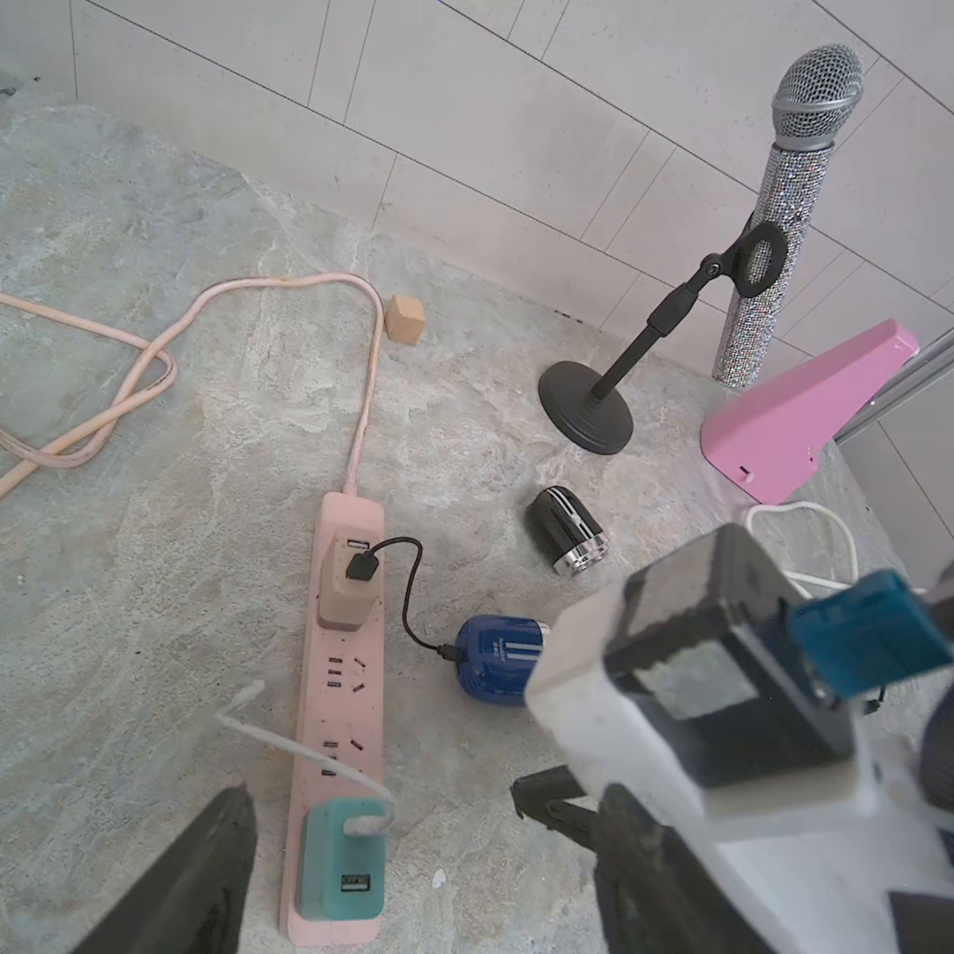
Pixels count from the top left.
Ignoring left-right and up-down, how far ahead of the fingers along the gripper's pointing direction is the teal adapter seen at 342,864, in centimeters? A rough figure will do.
About 7 centimeters.

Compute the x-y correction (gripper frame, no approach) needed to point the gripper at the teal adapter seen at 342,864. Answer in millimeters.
35 millimeters left, 143 millimeters down.

